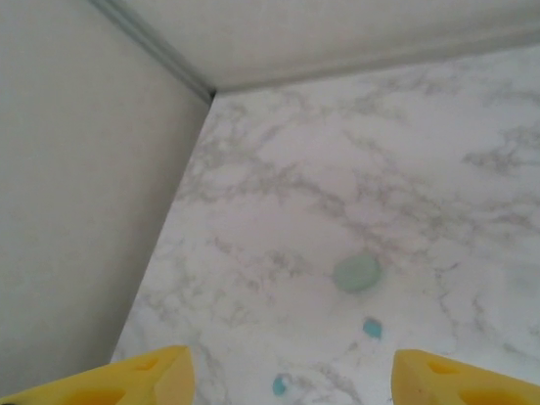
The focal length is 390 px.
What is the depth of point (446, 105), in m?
0.532
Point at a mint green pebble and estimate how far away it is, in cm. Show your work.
Location: (356, 273)
Endpoints: (351, 256), (362, 290)
Size in the image = √((362 − 351)² + (290 − 256)²) = 36 px
Real size ≈ 4.7 cm
Depth = focal length × real size ÷ size in the image = 390 × 4.7 ÷ 36 = 50.9 cm
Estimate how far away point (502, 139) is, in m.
0.471
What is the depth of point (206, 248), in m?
0.685
